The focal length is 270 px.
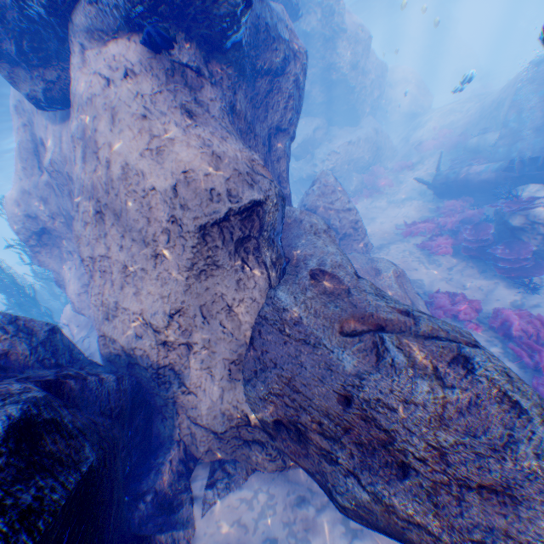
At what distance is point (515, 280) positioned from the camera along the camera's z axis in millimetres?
9344

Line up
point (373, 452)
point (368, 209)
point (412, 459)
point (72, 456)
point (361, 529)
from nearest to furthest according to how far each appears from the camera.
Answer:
point (72, 456) → point (412, 459) → point (373, 452) → point (361, 529) → point (368, 209)

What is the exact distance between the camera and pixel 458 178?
13016mm

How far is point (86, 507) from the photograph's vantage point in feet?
7.25

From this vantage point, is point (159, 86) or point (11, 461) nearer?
point (11, 461)

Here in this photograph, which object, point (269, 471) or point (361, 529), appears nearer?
point (361, 529)

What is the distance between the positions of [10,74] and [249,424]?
29.3 ft

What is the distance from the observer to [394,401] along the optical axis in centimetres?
321

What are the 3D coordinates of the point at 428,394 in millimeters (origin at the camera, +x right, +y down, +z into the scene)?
(1797, 1408, 3117)

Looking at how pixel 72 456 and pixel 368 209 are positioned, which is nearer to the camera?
pixel 72 456

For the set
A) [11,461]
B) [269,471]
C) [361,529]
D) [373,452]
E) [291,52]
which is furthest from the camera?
[291,52]

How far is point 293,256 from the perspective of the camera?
5668mm

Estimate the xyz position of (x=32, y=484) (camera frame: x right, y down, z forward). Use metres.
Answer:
(-1.48, 1.31, 1.68)

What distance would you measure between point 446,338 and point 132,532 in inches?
198

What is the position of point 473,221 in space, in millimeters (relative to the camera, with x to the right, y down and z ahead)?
(8825, -2211, 11891)

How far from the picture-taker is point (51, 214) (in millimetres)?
8719

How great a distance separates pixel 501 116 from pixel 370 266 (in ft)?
51.2

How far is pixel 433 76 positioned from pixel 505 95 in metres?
38.9

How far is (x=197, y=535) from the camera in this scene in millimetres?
3998

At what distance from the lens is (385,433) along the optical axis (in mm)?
3176

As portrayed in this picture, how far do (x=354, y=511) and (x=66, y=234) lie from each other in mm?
10489

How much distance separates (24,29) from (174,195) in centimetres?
464

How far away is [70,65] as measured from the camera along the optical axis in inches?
208
